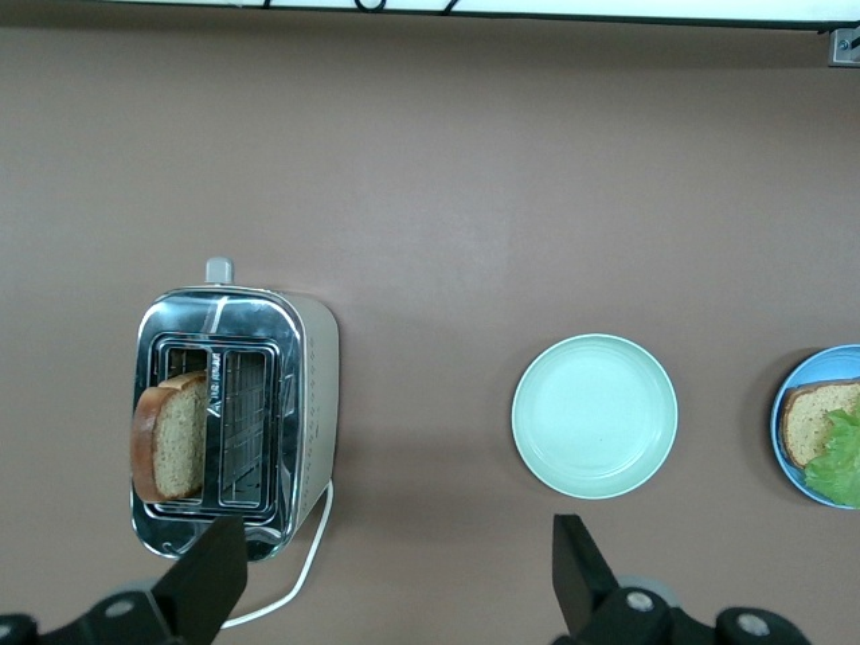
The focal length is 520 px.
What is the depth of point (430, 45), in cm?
63.1
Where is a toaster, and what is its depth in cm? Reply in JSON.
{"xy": [264, 343], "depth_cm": 45.8}
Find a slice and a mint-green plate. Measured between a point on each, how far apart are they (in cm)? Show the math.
Slice: pixel (168, 423), depth ≈ 43.1 cm
Mint-green plate: pixel (595, 403), depth ≈ 63.5 cm
Offset across the image ≈ 41.9 cm
Depth offset = 63.5 - 43.1 = 20.4 cm
Straight-line distance = √(offset across the image² + depth offset²) = √(41.9² + 20.4²) = 46.6 cm
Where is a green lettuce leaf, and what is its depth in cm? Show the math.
Position in the image: (835, 470)
Opposite edges: (832, 411), (832, 500)
Span in pixels = 500 - 411 = 89 px
Actual span ≈ 10.6 cm
Depth = focal length × actual span / span in pixels = 520 × 10.6 / 89 = 61.9 cm
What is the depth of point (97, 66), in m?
0.634
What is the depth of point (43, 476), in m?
0.647
